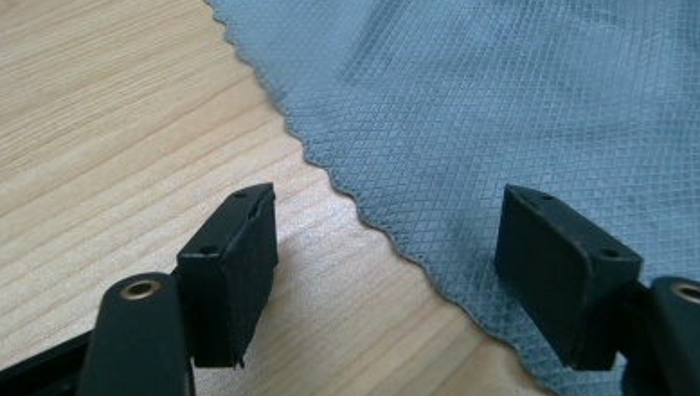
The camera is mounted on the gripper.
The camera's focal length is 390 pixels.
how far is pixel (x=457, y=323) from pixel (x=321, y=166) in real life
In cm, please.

~6.0cm

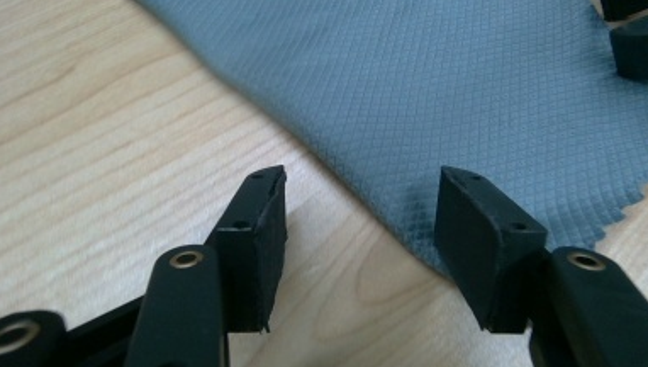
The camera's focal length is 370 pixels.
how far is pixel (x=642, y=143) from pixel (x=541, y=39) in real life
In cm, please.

~5.5cm

